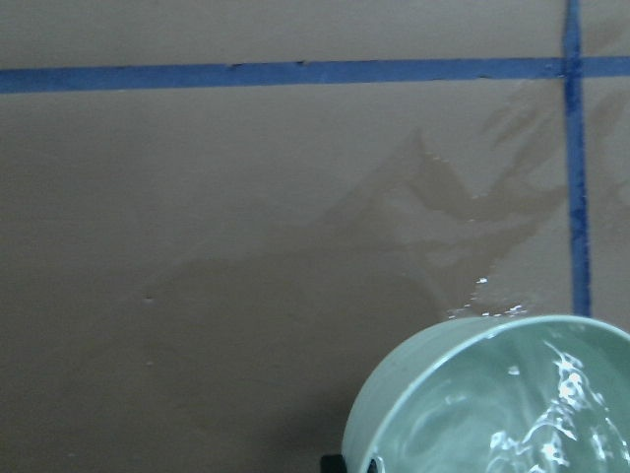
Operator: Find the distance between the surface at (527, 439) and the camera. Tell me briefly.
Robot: Its depth is about 0.188 m.
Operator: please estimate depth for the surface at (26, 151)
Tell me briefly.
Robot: Its depth is about 0.191 m.
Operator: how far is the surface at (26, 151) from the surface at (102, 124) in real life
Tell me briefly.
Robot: Roughly 0.033 m.
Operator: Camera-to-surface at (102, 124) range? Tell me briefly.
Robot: I'd say 0.195 m.
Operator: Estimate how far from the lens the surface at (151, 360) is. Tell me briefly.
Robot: Somewhere near 0.204 m.
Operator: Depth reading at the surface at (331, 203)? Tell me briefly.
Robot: It's roughly 0.212 m from the lens.
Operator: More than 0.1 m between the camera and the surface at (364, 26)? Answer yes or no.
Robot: Yes.
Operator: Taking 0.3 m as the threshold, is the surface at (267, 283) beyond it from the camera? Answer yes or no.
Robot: No.
